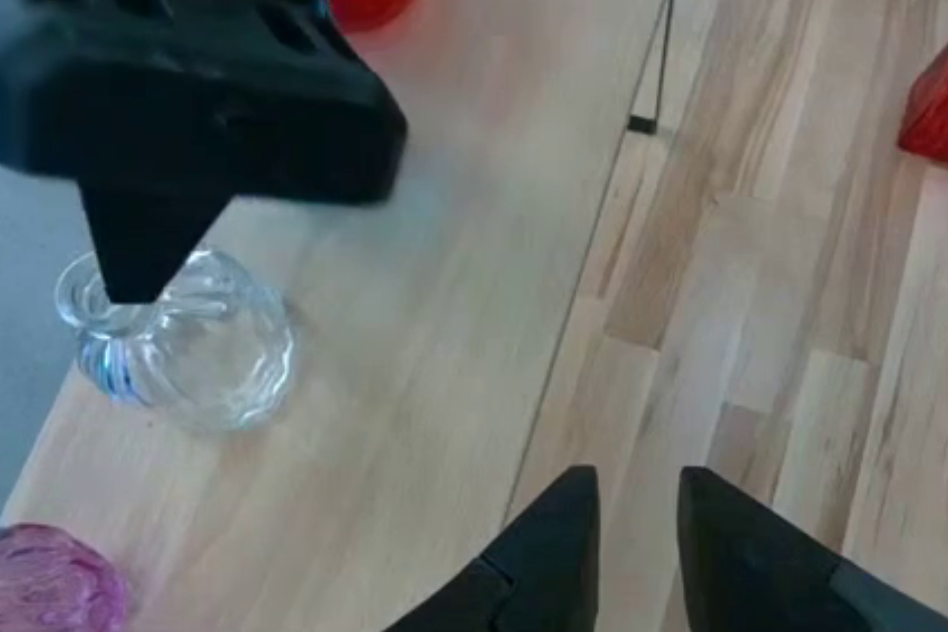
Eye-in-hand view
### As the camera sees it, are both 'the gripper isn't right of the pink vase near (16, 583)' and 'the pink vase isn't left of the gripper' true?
No.

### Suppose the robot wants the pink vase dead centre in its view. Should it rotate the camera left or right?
Left.

